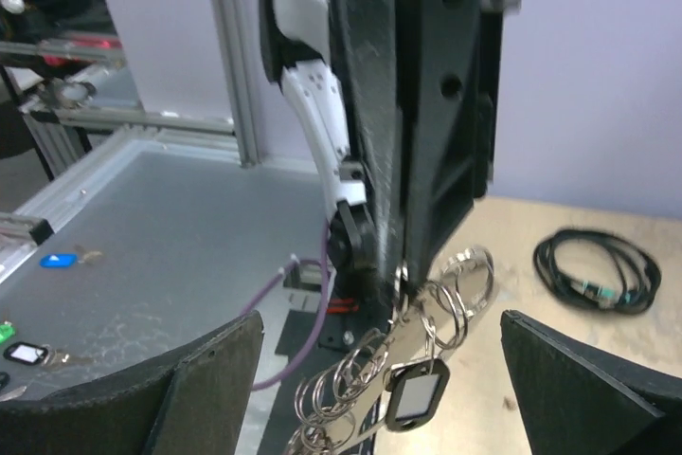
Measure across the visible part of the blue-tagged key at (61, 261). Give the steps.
Physical span ~ 4.6 cm
Opposite edges: (41, 261), (76, 261)
Span in pixels = 76 - 41 = 35 px
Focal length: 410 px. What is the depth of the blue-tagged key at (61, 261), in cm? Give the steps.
Distance = focal length * physical span / span in pixels = 410 * 4.6 / 35 = 53.9 cm
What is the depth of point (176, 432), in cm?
7.5
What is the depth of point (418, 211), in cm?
14.7
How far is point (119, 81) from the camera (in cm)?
108.6
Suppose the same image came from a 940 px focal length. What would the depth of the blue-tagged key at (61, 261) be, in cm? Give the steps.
Distance = focal length * physical span / span in pixels = 940 * 4.6 / 35 = 123.5 cm
